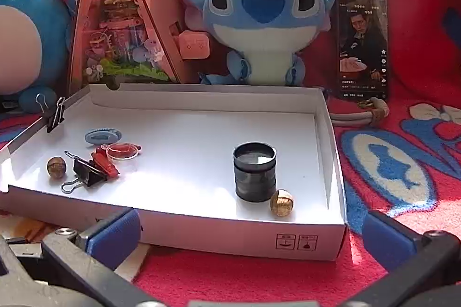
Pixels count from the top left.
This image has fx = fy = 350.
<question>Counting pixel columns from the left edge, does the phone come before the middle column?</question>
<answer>no</answer>
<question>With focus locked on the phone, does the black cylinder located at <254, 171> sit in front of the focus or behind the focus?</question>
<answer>in front of the focus</answer>
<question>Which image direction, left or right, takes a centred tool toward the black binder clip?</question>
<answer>left</answer>
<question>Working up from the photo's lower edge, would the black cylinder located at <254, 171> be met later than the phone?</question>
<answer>no</answer>
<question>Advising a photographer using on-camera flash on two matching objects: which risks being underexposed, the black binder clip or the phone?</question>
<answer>the phone</answer>
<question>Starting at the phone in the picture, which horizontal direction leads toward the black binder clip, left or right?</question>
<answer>left</answer>
